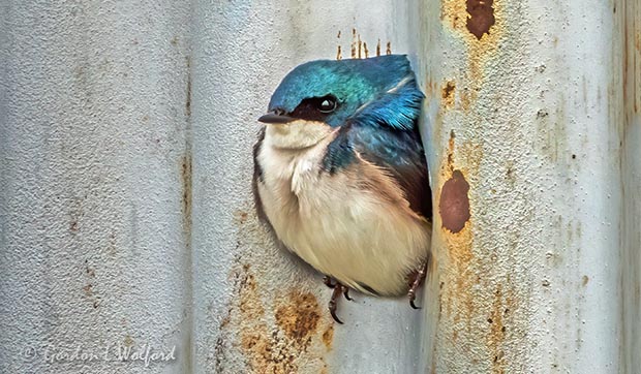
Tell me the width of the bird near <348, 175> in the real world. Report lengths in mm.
48 millimetres
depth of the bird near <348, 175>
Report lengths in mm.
425 millimetres
